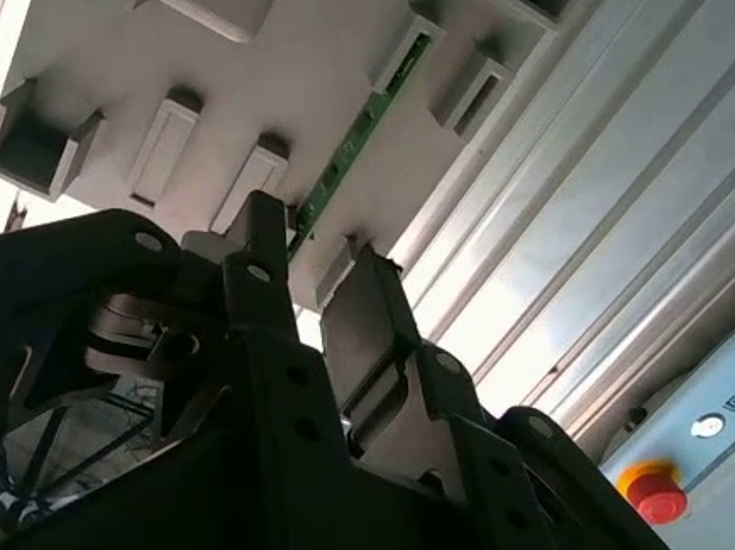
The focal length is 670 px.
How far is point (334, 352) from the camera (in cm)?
15.0
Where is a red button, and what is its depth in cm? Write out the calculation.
Location: (654, 493)
Edges: (641, 477), (674, 519)
Span in the image = sqrt((674 - 641)**2 + (519 - 477)**2) = 53 px
Real span ~ 2.9 cm
Depth = focal length * real span / span in the image = 670 * 2.9 / 53 = 36.7 cm
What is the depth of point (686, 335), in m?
0.38
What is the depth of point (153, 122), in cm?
31.9
